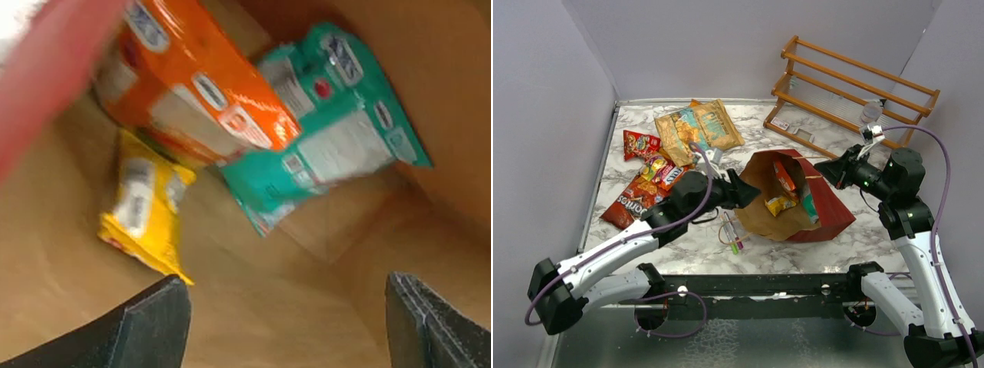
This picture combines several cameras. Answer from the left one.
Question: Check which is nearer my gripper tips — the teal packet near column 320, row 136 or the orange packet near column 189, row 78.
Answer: the orange packet

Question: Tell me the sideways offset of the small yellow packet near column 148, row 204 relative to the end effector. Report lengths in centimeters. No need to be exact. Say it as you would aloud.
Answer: left nine centimetres

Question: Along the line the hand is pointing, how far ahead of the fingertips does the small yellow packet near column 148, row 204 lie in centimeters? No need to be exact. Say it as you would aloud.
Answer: fourteen centimetres

